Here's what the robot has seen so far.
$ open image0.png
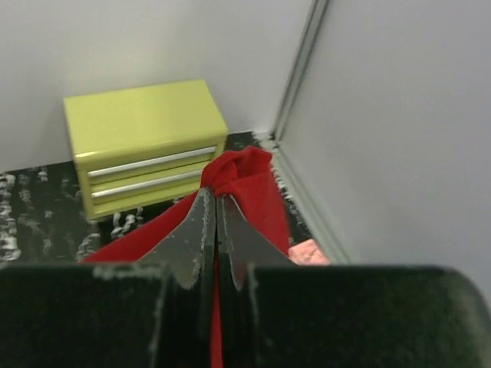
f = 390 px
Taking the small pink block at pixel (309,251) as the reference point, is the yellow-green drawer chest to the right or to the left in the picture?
left
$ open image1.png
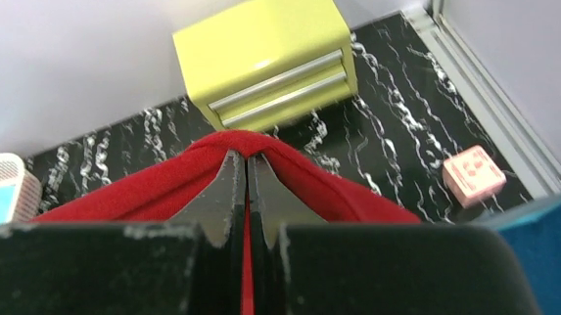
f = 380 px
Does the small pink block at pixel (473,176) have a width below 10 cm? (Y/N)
Y
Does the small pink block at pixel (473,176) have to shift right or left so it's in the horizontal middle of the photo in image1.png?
left
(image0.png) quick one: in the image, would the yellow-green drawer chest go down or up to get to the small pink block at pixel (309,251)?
down
